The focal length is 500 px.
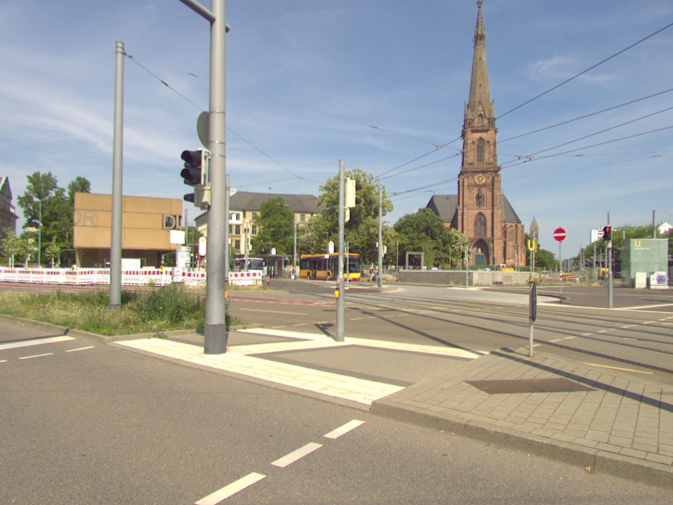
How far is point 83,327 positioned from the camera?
32.1 feet

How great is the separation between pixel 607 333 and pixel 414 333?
4369 millimetres

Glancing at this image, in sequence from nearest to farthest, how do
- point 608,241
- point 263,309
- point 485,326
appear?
point 485,326
point 263,309
point 608,241

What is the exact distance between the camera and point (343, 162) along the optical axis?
990 cm

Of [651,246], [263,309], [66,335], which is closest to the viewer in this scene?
[66,335]

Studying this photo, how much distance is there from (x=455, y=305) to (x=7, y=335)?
15704mm

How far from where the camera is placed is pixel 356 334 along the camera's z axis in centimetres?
1104

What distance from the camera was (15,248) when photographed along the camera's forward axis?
54389 millimetres

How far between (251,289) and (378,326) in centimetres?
1858

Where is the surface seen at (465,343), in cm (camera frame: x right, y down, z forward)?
(254, 175, 987)

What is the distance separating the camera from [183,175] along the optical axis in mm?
7692

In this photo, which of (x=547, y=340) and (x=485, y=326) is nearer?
(x=547, y=340)

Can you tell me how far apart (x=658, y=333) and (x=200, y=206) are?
1059 cm

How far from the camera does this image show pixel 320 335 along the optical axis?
35.9 ft

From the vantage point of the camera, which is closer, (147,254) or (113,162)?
(113,162)

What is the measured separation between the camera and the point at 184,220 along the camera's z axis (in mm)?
51019

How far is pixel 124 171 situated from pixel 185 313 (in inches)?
182

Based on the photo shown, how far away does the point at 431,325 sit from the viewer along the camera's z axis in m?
12.9

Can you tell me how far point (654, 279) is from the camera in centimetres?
4185

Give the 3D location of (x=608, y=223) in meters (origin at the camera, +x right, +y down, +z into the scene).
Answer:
(10.33, -1.08, 19.04)

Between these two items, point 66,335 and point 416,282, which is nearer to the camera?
point 66,335

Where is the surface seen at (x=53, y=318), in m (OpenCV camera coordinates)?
(-6.43, 1.46, 11.35)

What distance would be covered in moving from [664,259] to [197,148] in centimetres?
4575
